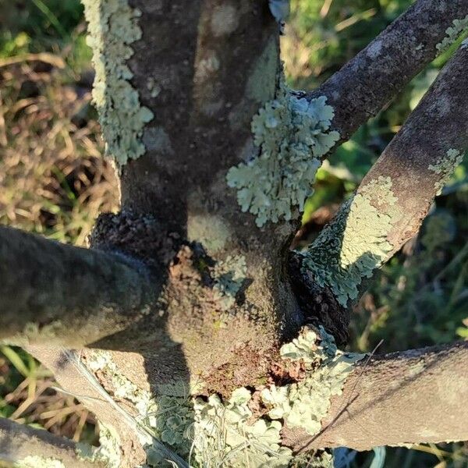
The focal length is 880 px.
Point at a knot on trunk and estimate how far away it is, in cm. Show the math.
Pixel: (135, 238)
Endpoints: (94, 226), (177, 249)
Size in pixels = sqrt((177 - 94)**2 + (249 - 226)**2) = 86 px
Physical size ~ 3.4 cm
Distance = focal length * physical size / size in pixels = 880 * 3.4 / 86 = 34.8 cm
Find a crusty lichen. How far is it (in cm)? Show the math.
Pixel: (235, 414)
Endpoints: (108, 456), (340, 391)
Size in pixels = sqrt((340 - 108)**2 + (456 - 391)**2) = 241 px
Physical size ~ 10.7 cm
Distance = focal length * physical size / size in pixels = 880 * 10.7 / 241 = 39.1 cm
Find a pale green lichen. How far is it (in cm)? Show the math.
Pixel: (283, 156)
Endpoints: (257, 225), (306, 100)
Size in pixels = sqrt((306 - 257)**2 + (225 - 100)**2) = 134 px
Physical size ~ 5.5 cm
Distance = focal length * physical size / size in pixels = 880 * 5.5 / 134 = 36.1 cm
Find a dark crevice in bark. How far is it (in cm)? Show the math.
Pixel: (318, 302)
Endpoints: (289, 252), (347, 342)
Size in pixels = sqrt((347 - 289)**2 + (342 - 252)**2) = 107 px
Physical size ~ 5.1 cm
Distance = focal length * physical size / size in pixels = 880 * 5.1 / 107 = 41.9 cm
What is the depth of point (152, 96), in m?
0.332
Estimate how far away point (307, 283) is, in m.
0.419
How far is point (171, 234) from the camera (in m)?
0.347
